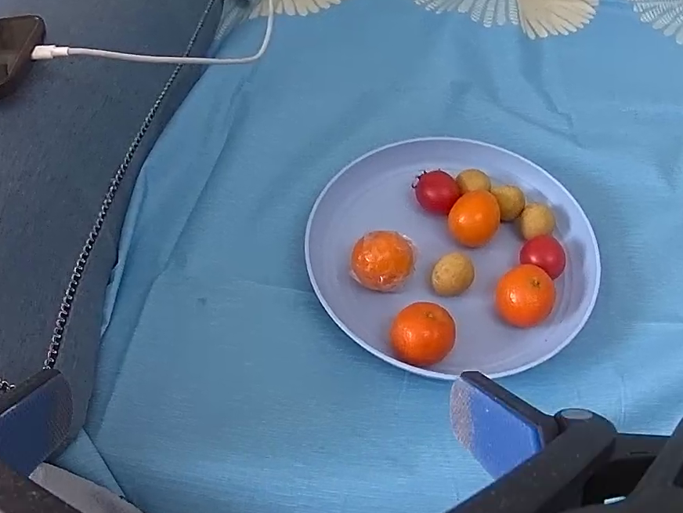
### Out of the plastic-wrapped mandarin and the pale blue plate at 337,276, which is bigger in real life?
pale blue plate

### For the pale blue plate at 337,276 to end up at the cloth at 673,221, does it shift right or left?
right

### What horizontal direction, left or right, takes the plastic-wrapped mandarin to the cloth at 673,221 in this picture?
right

